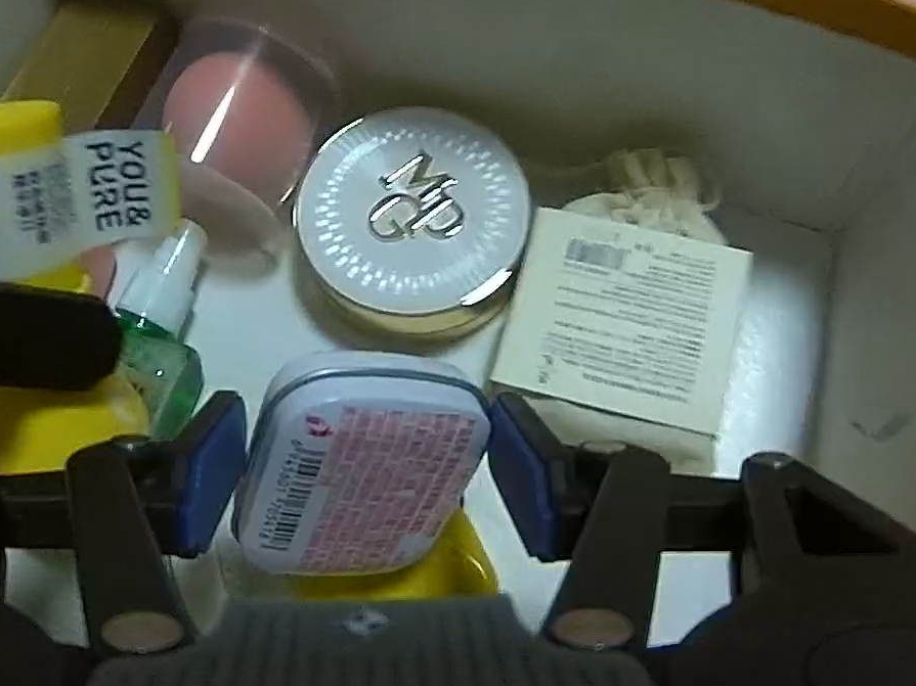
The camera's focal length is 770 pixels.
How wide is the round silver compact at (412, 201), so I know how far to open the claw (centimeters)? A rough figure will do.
About 7 cm.
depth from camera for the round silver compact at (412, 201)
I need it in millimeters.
About 242 mm.
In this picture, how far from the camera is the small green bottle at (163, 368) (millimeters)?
About 227 mm.
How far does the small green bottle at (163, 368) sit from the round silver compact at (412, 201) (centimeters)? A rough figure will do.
About 9 cm.
